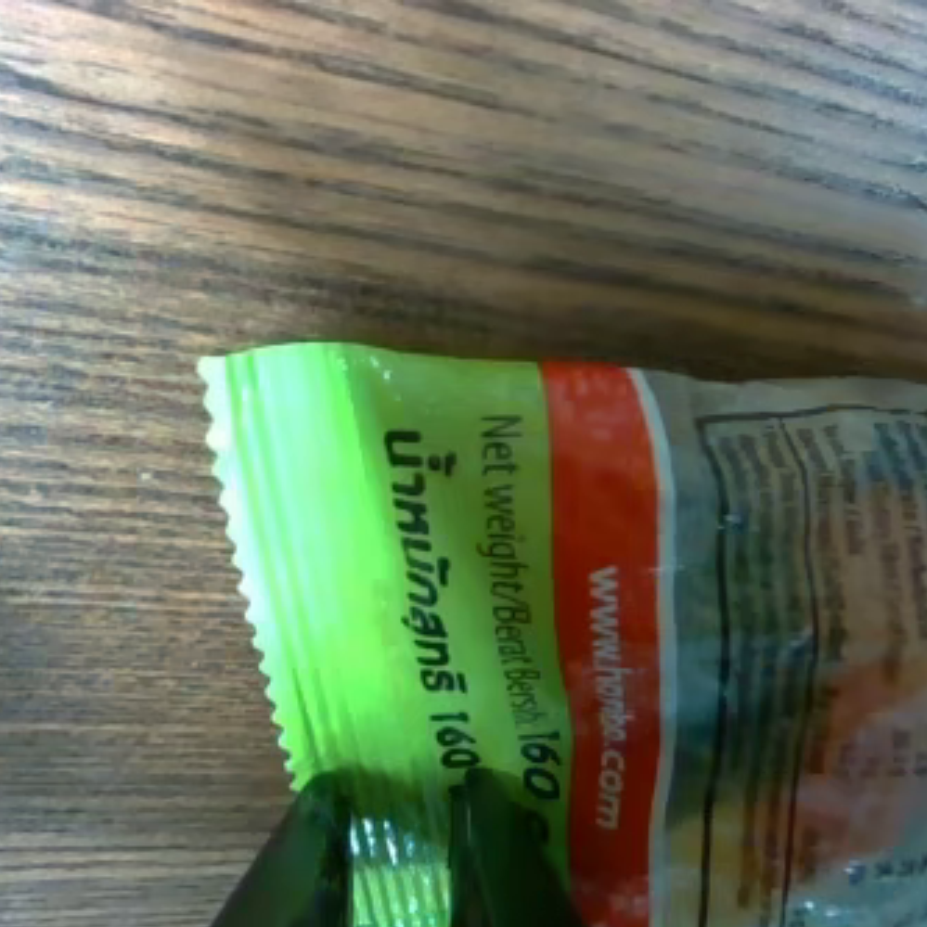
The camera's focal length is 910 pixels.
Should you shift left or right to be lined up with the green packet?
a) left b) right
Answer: b
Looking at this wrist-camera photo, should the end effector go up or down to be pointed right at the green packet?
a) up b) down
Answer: a
